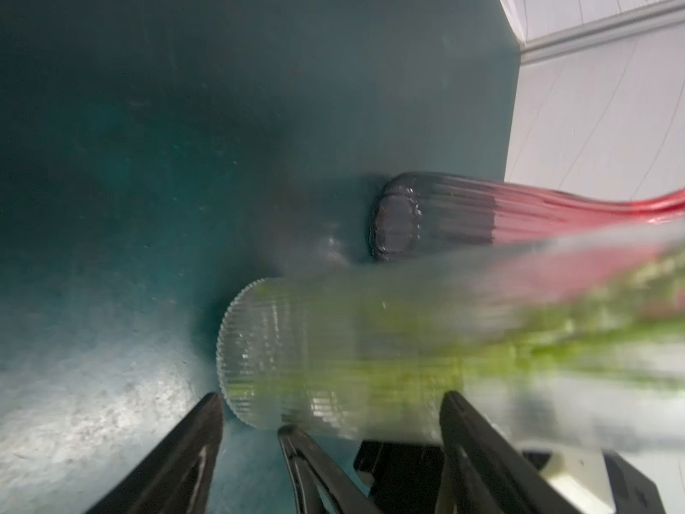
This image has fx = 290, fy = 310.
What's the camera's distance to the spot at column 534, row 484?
6.3cm
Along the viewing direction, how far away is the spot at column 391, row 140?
28.0cm
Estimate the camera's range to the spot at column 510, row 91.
52.4cm
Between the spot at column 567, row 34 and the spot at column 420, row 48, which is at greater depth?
the spot at column 567, row 34
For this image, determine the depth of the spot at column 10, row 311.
10.8cm
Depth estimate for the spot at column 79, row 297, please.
12.4cm
